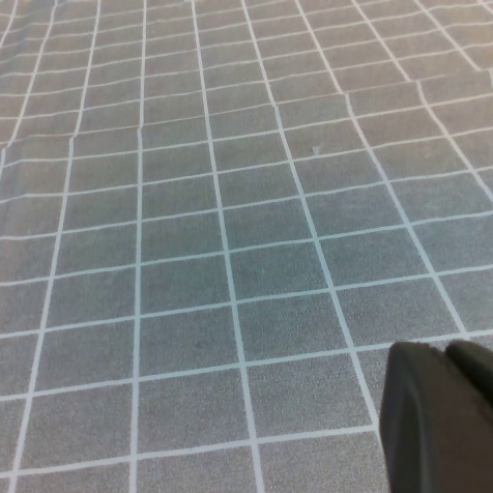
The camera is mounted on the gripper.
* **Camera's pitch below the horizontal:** 41 degrees
